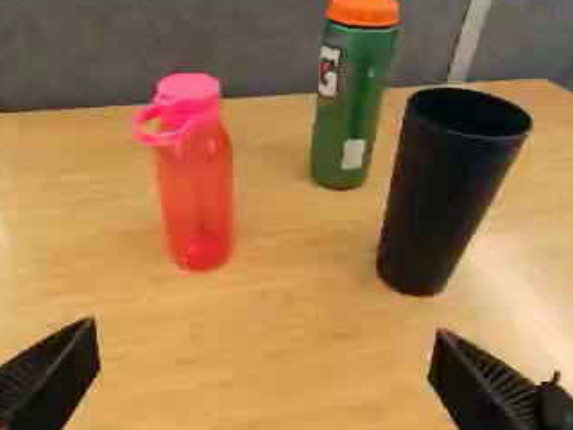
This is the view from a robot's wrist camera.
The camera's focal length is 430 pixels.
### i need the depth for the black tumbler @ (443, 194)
329 millimetres

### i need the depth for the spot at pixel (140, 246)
431 millimetres

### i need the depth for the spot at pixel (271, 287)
399 millimetres

